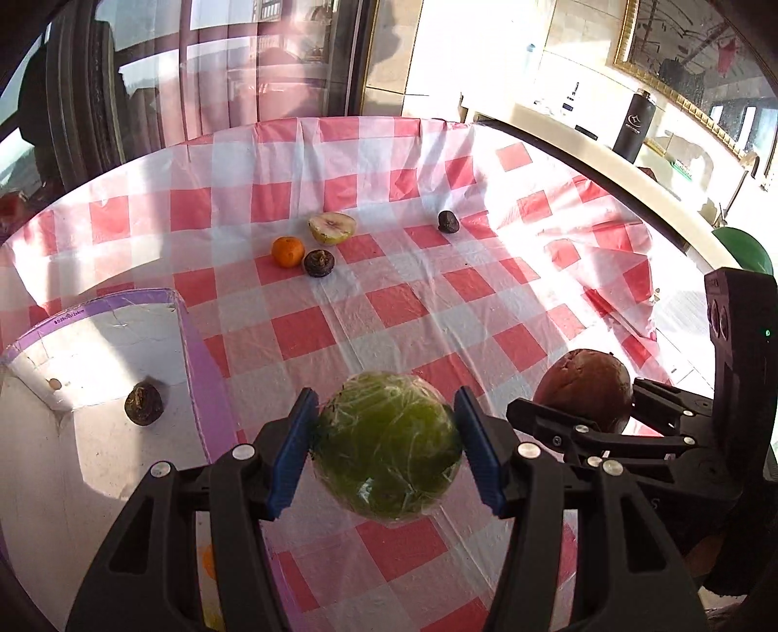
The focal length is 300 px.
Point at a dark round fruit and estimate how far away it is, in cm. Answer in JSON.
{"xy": [320, 262], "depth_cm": 34.9}
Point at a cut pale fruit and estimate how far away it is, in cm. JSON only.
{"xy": [330, 229], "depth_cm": 38.1}
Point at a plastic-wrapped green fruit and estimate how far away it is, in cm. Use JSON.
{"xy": [387, 446], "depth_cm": 8.9}
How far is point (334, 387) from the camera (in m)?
0.273
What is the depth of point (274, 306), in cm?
32.2
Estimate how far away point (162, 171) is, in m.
0.239
